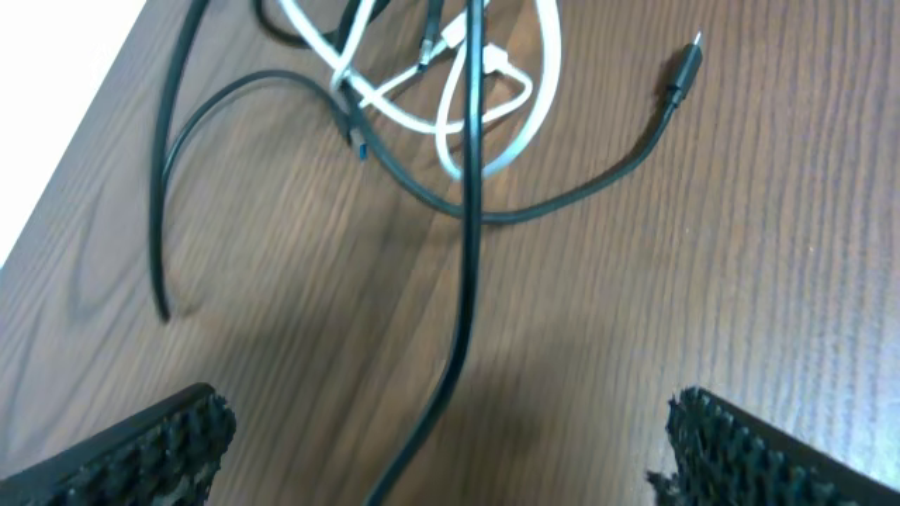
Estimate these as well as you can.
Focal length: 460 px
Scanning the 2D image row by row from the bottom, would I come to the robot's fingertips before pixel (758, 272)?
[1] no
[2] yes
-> 2
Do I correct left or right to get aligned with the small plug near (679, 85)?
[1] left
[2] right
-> 2
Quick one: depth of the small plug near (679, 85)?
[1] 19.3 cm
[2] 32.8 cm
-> 1
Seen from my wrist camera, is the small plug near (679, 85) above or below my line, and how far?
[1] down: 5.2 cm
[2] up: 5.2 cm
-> 2
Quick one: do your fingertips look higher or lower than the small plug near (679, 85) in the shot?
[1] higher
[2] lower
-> 2
